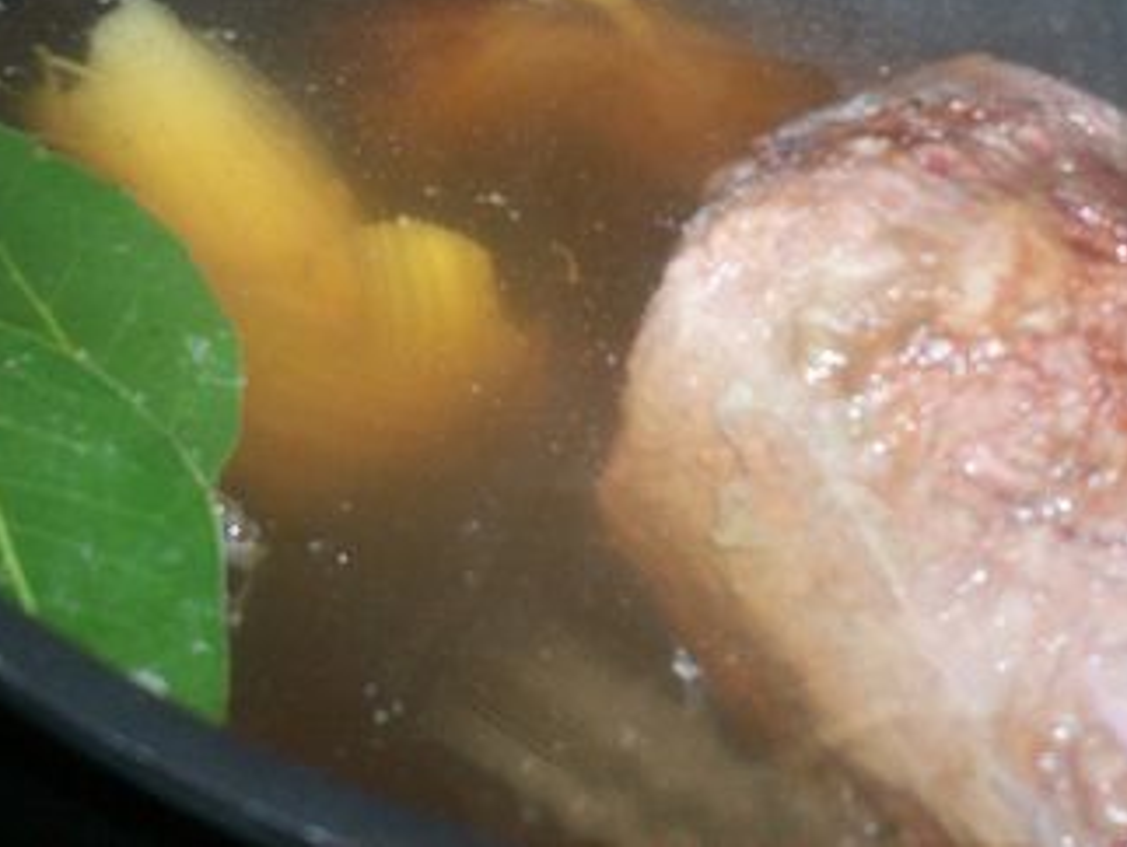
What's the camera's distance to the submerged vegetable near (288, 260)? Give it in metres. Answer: Around 0.434 metres.
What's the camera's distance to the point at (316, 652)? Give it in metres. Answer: Around 0.387 metres.
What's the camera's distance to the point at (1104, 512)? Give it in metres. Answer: Around 0.378 metres.
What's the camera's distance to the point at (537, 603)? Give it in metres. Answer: Around 0.399 metres.
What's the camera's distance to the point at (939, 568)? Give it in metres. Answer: Around 0.382 metres.
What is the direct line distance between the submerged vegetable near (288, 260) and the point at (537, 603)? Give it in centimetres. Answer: Around 7.3 centimetres.
